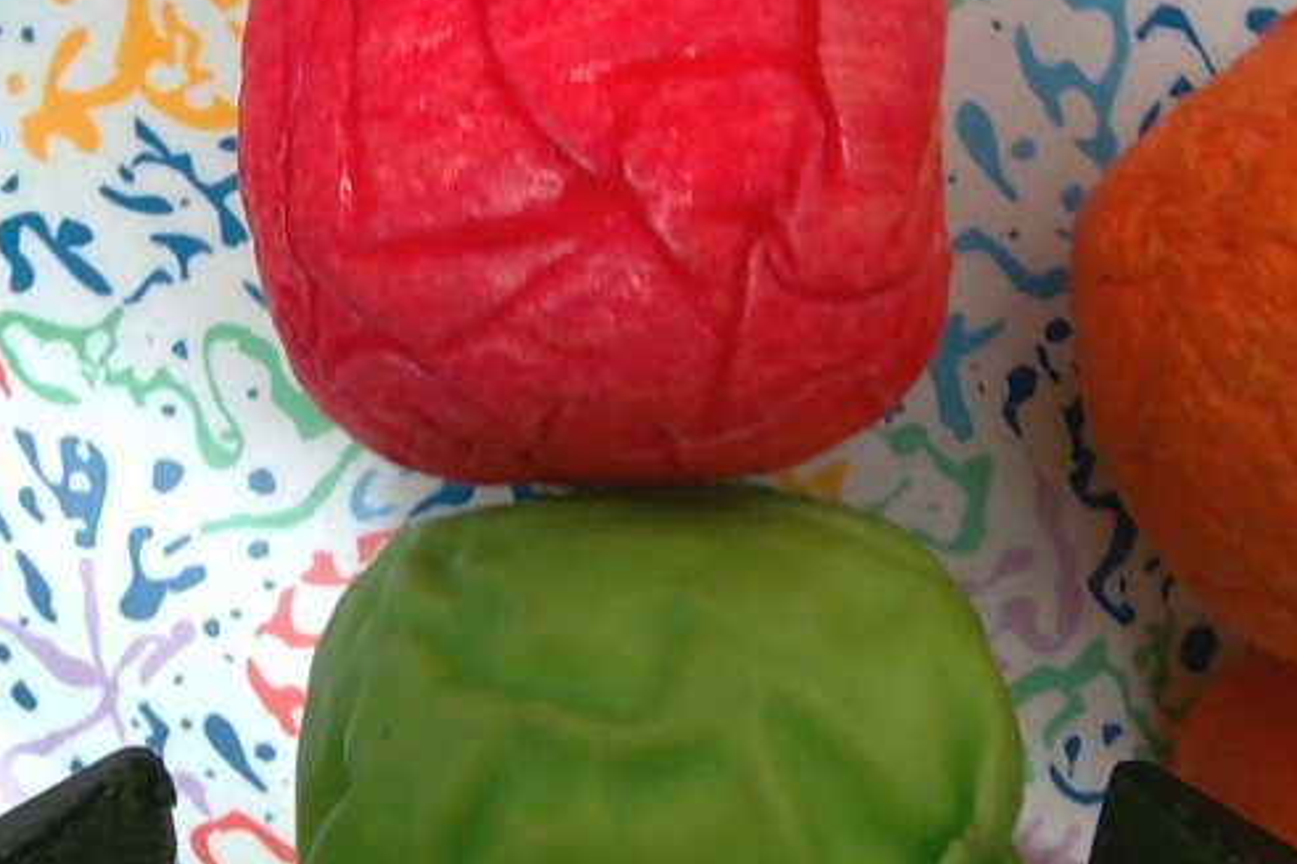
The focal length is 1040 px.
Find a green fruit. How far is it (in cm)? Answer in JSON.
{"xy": [664, 762], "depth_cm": 7.4}
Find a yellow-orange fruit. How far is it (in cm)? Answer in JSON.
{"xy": [1274, 260], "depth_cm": 8.0}
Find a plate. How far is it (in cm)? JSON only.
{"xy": [83, 524], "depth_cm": 13.3}
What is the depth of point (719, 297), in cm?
7.1
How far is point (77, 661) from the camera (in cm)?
13.7
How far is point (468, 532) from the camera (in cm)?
9.4
